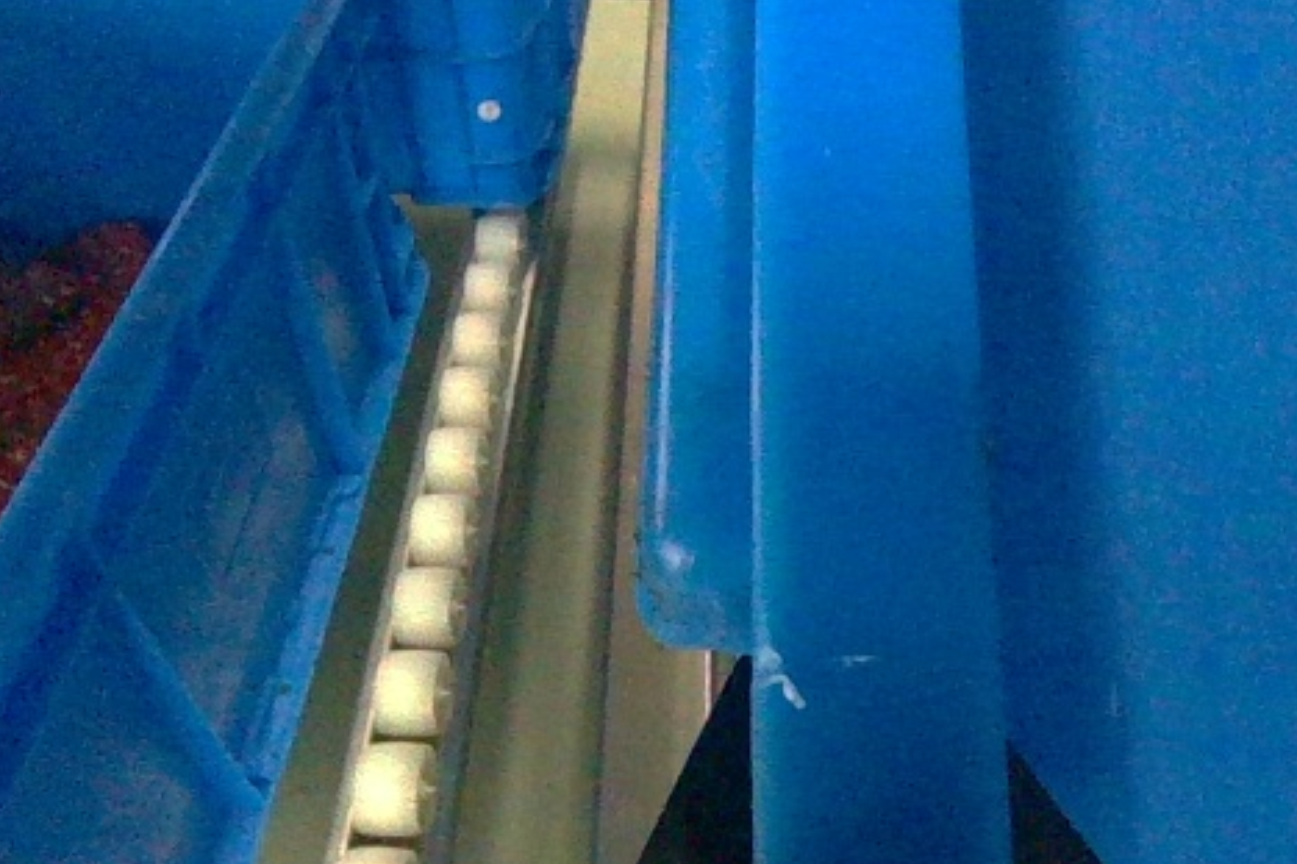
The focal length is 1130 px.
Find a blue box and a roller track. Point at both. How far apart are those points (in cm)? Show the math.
Blue box: pixel (118, 473), depth ~ 26.2 cm
Roller track: pixel (406, 670), depth ~ 40.7 cm
Difference in the image plane ~ 7.9 cm
Depth difference = 40.7 - 26.2 = 14.5 cm
Distance = sqrt(difference in the image plane**2 + depth difference**2) = sqrt(7.9**2 + 14.5**2) = 16.5 cm
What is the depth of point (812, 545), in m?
0.069
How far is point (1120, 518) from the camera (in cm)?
24.6
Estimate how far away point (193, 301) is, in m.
0.297
